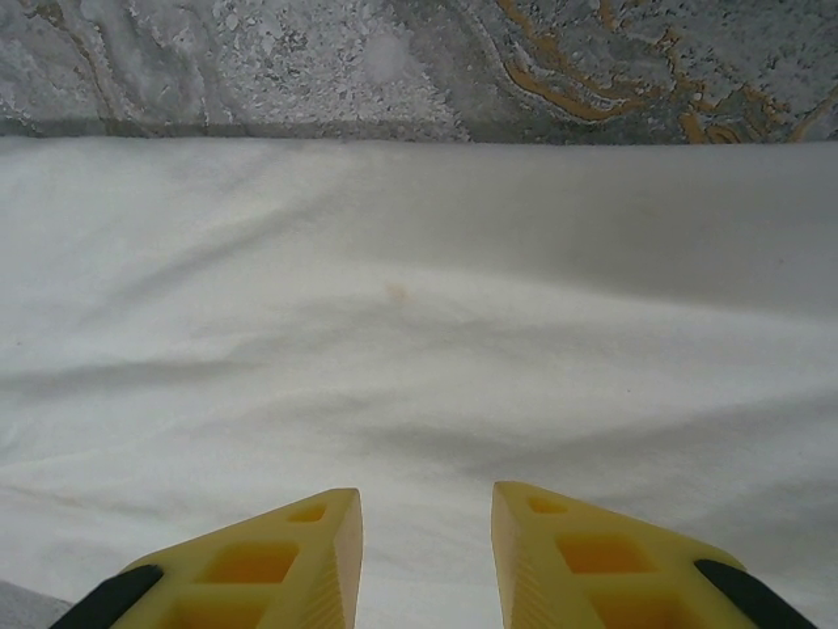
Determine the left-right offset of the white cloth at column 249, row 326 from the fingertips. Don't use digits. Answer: left: fifty-eight millimetres
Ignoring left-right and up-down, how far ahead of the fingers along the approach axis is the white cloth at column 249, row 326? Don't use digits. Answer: eighty-four millimetres
